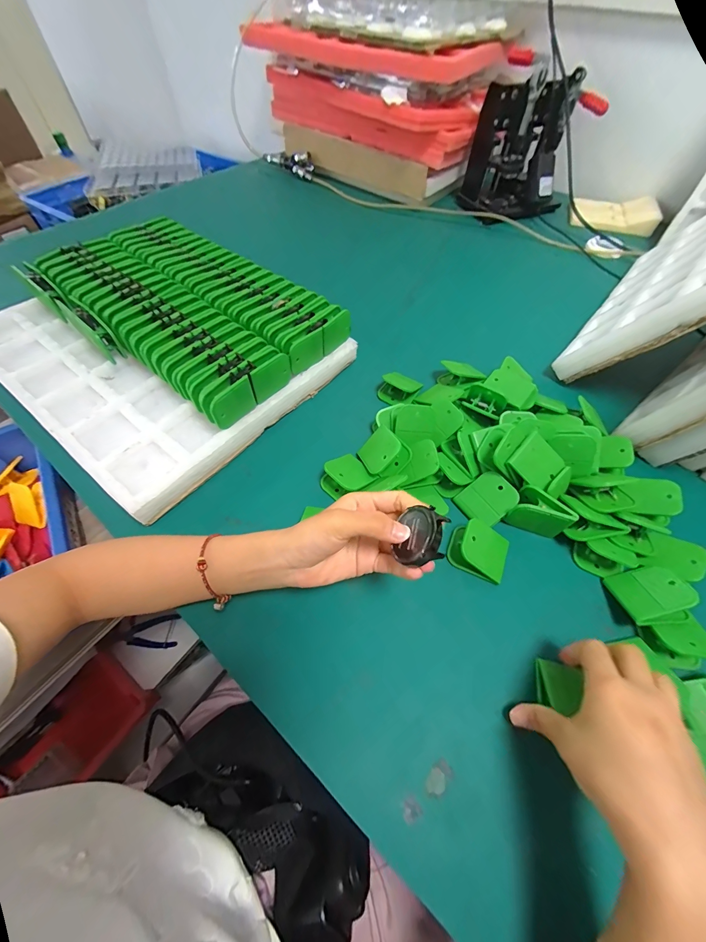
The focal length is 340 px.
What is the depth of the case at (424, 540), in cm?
25.0
